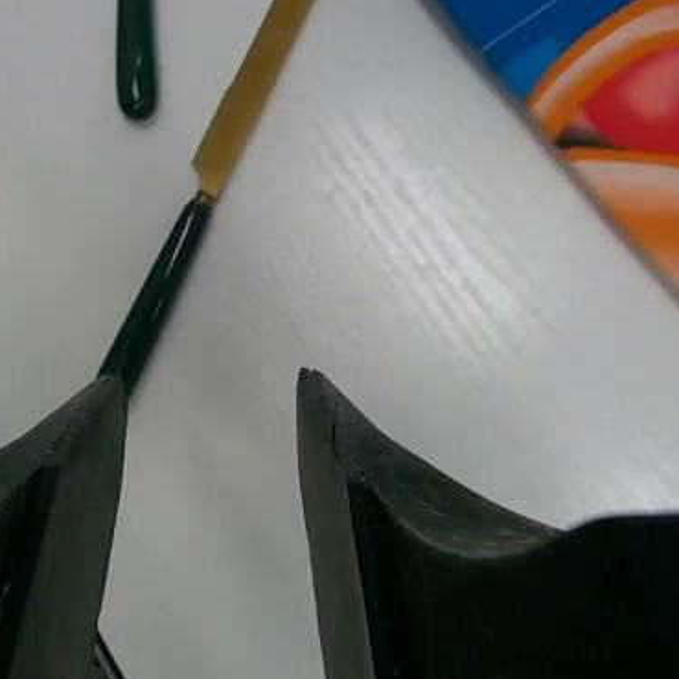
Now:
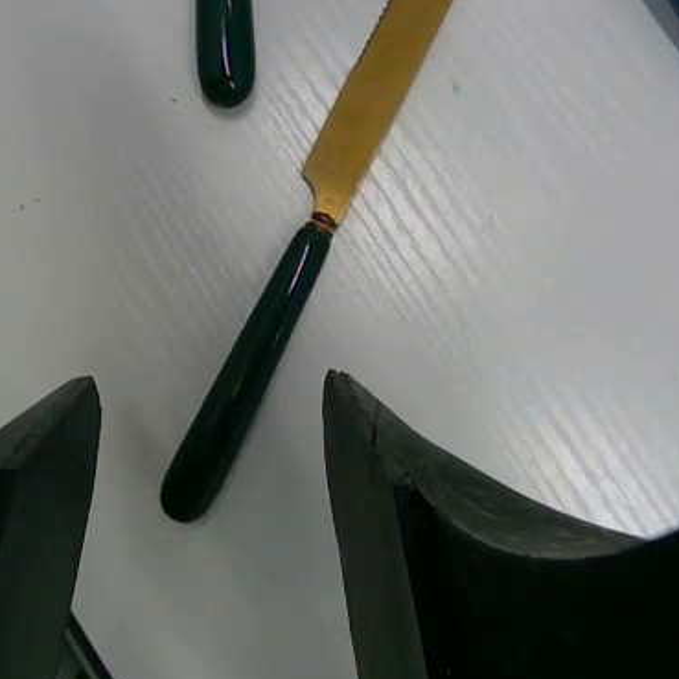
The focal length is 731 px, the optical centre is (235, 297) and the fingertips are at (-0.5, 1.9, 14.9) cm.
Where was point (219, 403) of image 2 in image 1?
[133, 329]
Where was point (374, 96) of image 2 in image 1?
[242, 108]
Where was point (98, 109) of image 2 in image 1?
[51, 128]
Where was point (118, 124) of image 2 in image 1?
[65, 138]
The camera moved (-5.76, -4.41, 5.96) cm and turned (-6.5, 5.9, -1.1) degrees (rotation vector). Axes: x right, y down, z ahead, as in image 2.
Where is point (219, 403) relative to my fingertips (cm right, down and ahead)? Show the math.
Same point in image 1: (133, 329)
Lens distortion: small
With the camera's turn undone = (133, 329) rotated by (6.5, -5.9, 1.1) degrees = (55, 243)
Shift in x = 55 − 219 = -164 px
Pixels from centre = 55 − 235 = -180 px
Depth = (focal length × move right − pixels from centre × move ahead) ÷ shift = (731 × (-5.76) − (-180) × 5.96) ÷ (-164) = (-4210.56 − (-1072.8)) ÷ (-164) = -3137.76 ÷ (-164) = 19.1 cm
Right of the camera = (x − centre x) × depth ÷ focal length = (219 − 235) × 19.1 ÷ 731 = -0.4 cm
Down from the camera = (y − centre y) × depth ÷ focal length = (403 − 297) × 19.1 ÷ 731 = 2.8 cm
Offset = (right, down, depth) − fingertips = (-0.4, 2.8, 19.1) − (-0.5, 1.9, 14.9) = (0.1, 0.9, 4.2) cm
Between the fingers? no
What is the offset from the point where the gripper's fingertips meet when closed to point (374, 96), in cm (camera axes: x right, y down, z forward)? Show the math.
Same point in image 1: (242, 108)
Lens distortion: small
With the camera's turn undone = (242, 108) rotated by (6.5, -5.9, 1.1) degrees = (170, 15)
Shift in x = 170 − 374 = -204 px
Pixels from centre = 170 − 235 = -65 px
Depth = (focal length × move right − pixels from centre × move ahead) ÷ shift = (731 × (-5.76) − (-65) × 5.96) ÷ (-204) = (-4210.56 − (-387.4)) ÷ (-204) = -3823.16 ÷ (-204) = 18.7 cm
Right of the camera = (x − centre x) × depth ÷ focal length = (374 − 235) × 18.7 ÷ 731 = 3.6 cm
Down from the camera = (y − centre y) × depth ÷ focal length = (96 − 297) × 18.7 ÷ 731 = -5.1 cm
Offset = (right, down, depth) − fingertips = (3.6, -5.1, 18.7) − (-0.5, 1.9, 14.9) = (4.1, -7.0, 3.8) cm
Between the fingers? no
